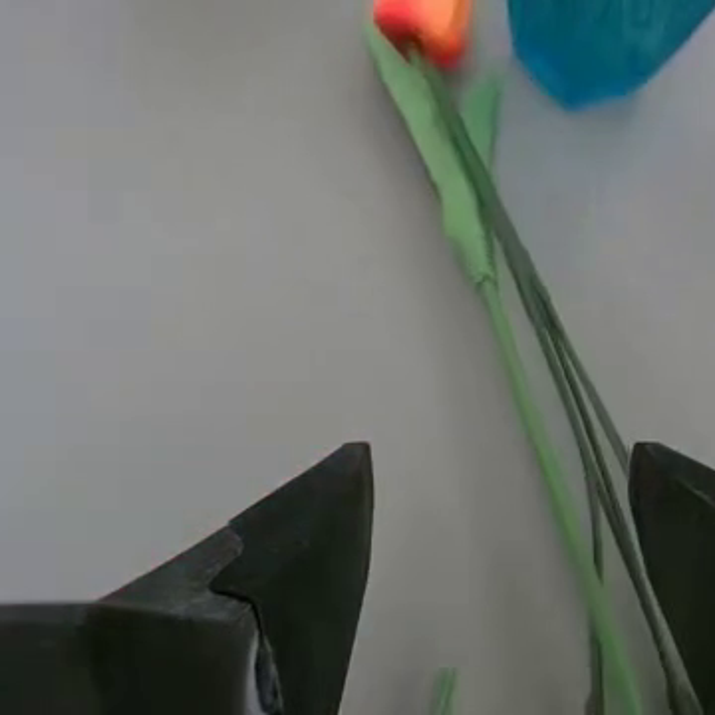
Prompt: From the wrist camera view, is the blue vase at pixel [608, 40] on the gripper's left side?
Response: no

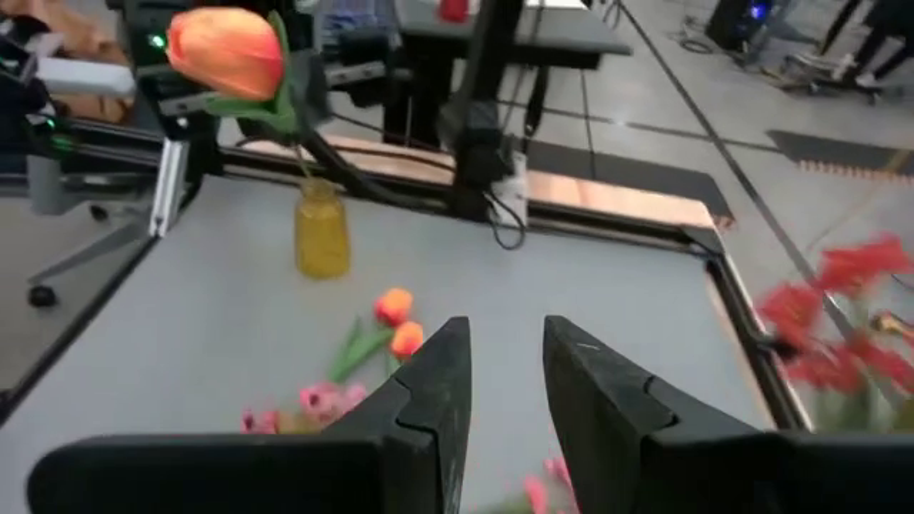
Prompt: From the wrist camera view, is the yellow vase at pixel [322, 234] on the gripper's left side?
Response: yes

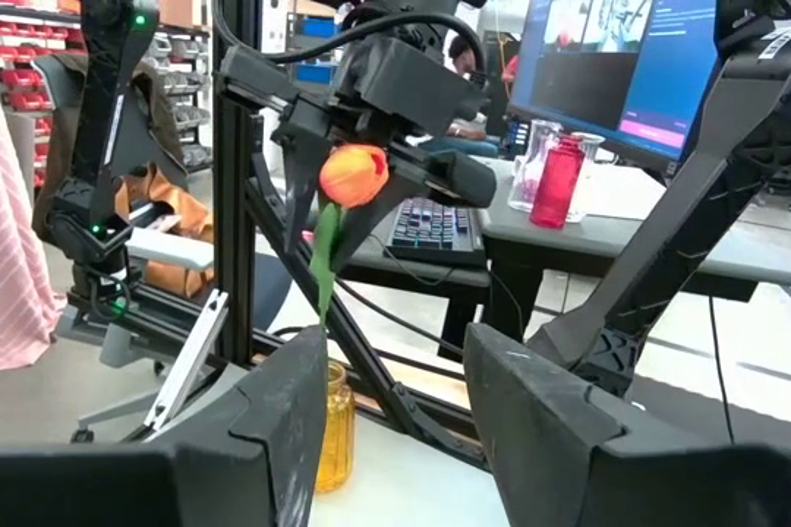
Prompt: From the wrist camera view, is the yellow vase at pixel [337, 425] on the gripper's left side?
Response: yes

